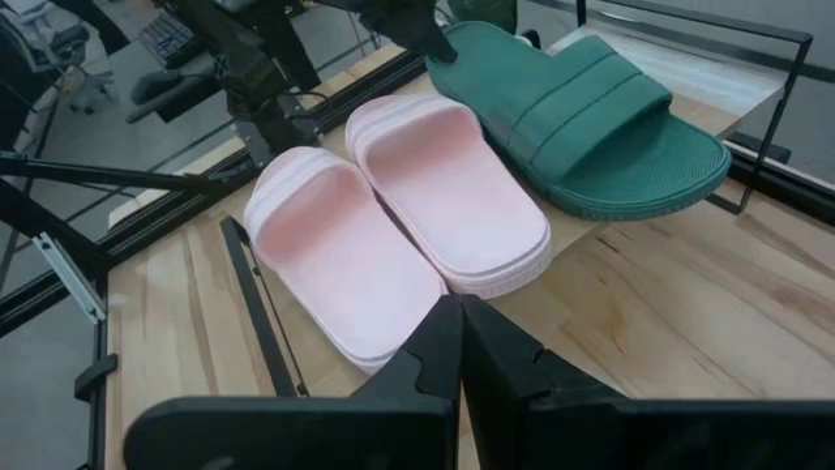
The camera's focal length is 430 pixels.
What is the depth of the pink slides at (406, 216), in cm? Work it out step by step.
Physical span ≈ 17.5 cm
Edges: (288, 288), (500, 160)
Span in pixels = sqrt((500 - 288)^2 + (288 - 160)^2) = 248 px
Distance from the camera = focal length * physical span / span in pixels = 430 * 17.5 / 248 = 30.3 cm
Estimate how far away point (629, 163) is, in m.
0.27
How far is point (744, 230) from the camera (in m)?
0.40
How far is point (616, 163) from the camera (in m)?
0.28
